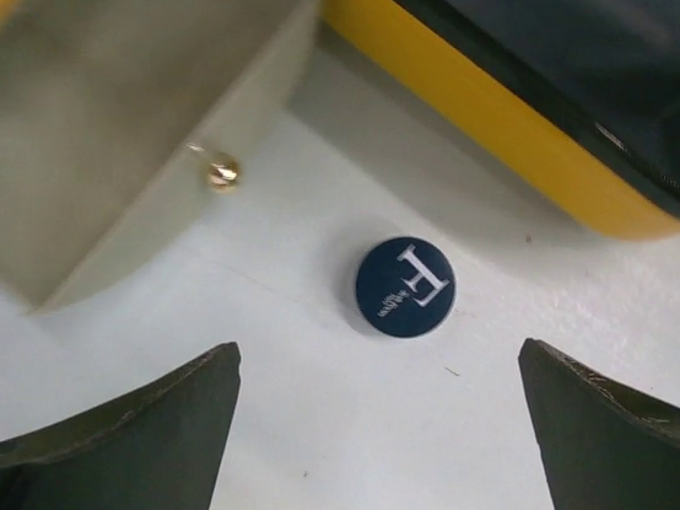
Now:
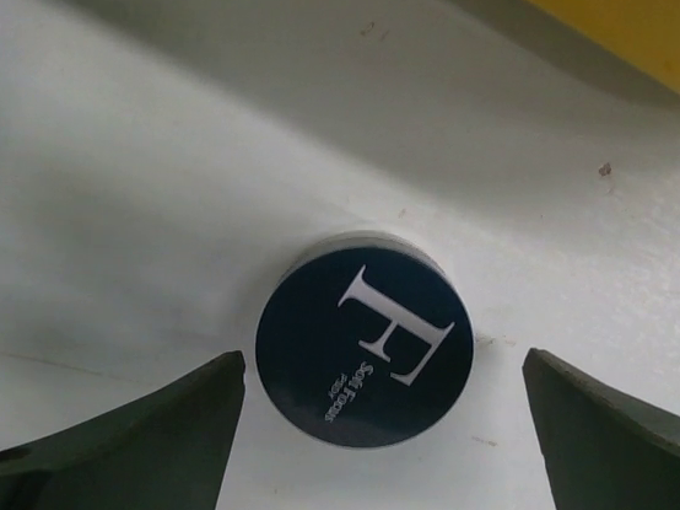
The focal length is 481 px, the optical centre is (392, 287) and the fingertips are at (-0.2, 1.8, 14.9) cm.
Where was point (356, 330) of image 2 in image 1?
[403, 273]
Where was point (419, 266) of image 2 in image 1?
[437, 251]
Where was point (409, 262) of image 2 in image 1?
[433, 248]
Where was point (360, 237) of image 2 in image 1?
[412, 237]
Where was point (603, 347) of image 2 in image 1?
[521, 329]
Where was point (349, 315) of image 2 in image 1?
[401, 265]
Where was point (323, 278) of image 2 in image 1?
[394, 247]
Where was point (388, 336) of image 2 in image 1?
[418, 280]
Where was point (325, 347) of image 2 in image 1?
[388, 279]
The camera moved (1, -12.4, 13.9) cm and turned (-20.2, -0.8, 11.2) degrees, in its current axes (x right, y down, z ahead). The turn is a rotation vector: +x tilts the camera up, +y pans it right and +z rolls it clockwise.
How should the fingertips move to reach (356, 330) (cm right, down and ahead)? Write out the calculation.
Match in image 1: (403, 273)
Lens distortion: small
With the camera's turn undone = (403, 273) rotated by (20.2, 0.8, -11.2) degrees = (390, 92)
Disparity in y = 92 - 330 = -238 px
Pixels from centre = 92 - 287 = -195 px
Depth = (focal length * move down - pixels from centre * move ahead) / disparity = (481 * (-12.4) - (-195) * 13.9) / (-238) = (-5964.4 - (-2710.5)) / (-238) = -3253.9 / (-238) = 13.7 cm
Right of the camera = (x - centre x) * depth / focal length = (356 - 392) * 13.7 / 481 = -1.0 cm
Down from the camera = (y - centre y) * depth / focal length = (330 - 287) * 13.7 / 481 = 1.2 cm
From the fingertips = (right, down, depth) - fingertips = (-1.0, 1.2, 13.7) - (-0.2, 1.8, 14.9) = (-0.8, -0.6, -1.2) cm
Would the fingertips close on that exact spot? maybe
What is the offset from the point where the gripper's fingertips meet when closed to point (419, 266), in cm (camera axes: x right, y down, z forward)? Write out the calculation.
Match in image 1: (437, 251)
Lens distortion: small
With the camera's turn undone = (437, 251) rotated by (20.2, 0.8, -11.2) degrees = (422, 59)
Disparity in y = 59 - 266 = -207 px
Pixels from centre = 59 - 287 = -228 px
Depth = (focal length * move down - pixels from centre * move ahead) / disparity = (481 * (-12.4) - (-228) * 13.9) / (-207) = (-5964.4 - (-3169.2)) / (-207) = -2795.2 / (-207) = 13.5 cm
Right of the camera = (x - centre x) * depth / focal length = (419 - 392) * 13.5 / 481 = 0.8 cm
Down from the camera = (y - centre y) * depth / focal length = (266 - 287) * 13.5 / 481 = -0.6 cm
From the fingertips = (right, down, depth) - fingertips = (0.8, -0.6, 13.5) - (-0.2, 1.8, 14.9) = (1.0, -2.4, -1.4) cm
Would the fingertips close on that exact spot? no
